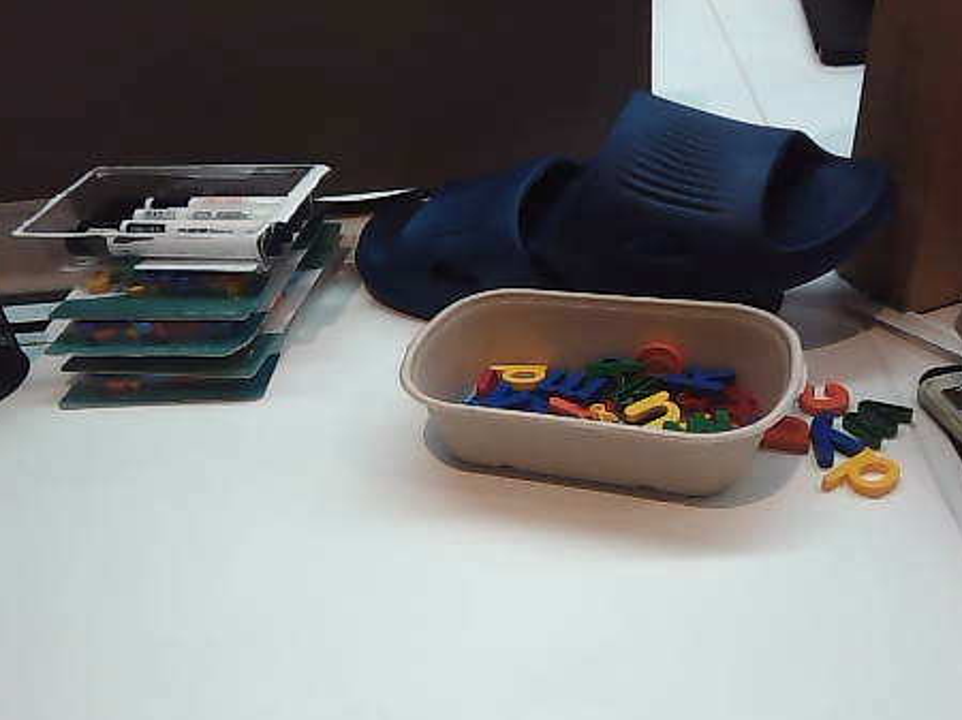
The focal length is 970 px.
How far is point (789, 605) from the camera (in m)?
0.40
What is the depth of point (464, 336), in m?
0.53
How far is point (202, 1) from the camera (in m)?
0.65
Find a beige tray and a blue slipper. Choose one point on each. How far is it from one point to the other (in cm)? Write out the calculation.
Beige tray: pixel (559, 327), depth ≈ 53.4 cm
Blue slipper: pixel (695, 204), depth ≈ 50.4 cm
Offset across the image ≈ 8.9 cm
Depth offset = 53.4 − 50.4 = 3.0 cm
Total distance = √(offset across the image² + depth offset²) = √(8.9² + 3.0²) = 9.4 cm
